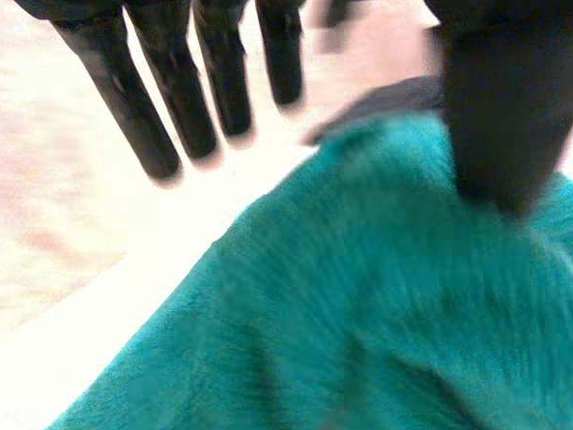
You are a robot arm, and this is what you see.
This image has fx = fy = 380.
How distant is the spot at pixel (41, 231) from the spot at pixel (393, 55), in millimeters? 1291mm
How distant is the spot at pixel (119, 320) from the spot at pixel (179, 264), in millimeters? 113mm
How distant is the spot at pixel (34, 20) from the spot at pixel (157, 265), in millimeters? 434mm
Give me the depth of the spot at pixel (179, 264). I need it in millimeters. 532mm
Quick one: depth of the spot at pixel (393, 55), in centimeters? 140.4cm
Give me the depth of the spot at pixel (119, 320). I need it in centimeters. 44.5cm
